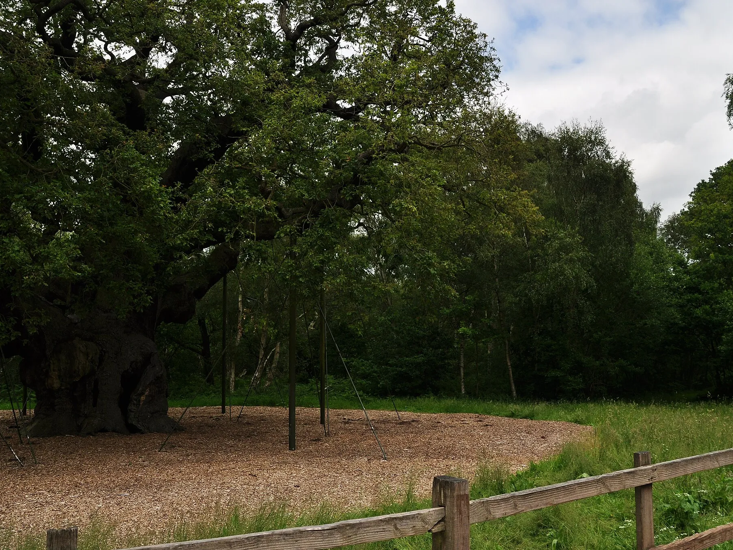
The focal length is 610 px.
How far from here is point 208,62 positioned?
45.1 ft

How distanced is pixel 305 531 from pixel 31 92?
36.2ft

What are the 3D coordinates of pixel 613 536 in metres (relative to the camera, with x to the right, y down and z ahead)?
(2.42, 2.56, 5.93)

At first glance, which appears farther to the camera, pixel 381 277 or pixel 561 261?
pixel 381 277

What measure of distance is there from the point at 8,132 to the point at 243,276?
66.5ft

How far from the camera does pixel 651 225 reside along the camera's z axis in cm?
4374

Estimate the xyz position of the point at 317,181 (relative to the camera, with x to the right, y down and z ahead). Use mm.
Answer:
(-1019, -1947, 12721)

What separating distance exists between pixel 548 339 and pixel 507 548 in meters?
23.0

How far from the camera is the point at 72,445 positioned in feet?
43.2

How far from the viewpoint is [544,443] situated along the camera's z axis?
1299cm

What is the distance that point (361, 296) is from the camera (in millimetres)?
12847

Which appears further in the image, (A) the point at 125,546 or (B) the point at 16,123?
(B) the point at 16,123

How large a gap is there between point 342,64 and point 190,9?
422cm

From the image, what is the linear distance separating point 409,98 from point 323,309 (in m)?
5.21

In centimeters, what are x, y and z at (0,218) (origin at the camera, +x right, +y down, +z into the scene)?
(-633, -98, 1062)

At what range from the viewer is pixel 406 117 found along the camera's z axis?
1266 centimetres

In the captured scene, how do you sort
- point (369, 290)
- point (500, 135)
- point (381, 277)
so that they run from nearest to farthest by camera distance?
point (369, 290)
point (500, 135)
point (381, 277)

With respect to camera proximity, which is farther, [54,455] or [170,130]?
[170,130]

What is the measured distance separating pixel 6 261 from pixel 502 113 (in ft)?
39.6

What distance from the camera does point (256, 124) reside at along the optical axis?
46.9 ft

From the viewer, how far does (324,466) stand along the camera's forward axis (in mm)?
11006

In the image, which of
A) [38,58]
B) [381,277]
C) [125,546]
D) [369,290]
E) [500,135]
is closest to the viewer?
[125,546]

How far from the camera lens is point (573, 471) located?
28.4 ft
